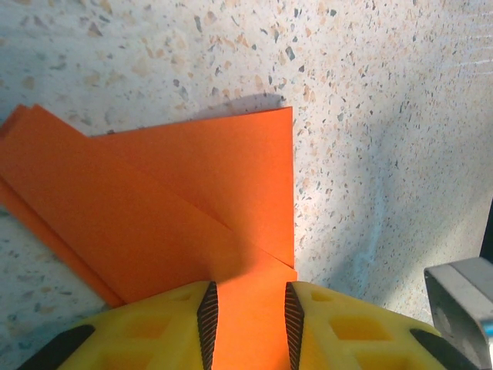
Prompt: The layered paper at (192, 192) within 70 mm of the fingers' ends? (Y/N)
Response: Y

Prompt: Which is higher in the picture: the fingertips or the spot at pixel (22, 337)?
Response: the fingertips

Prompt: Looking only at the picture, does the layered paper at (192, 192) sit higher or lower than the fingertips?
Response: higher

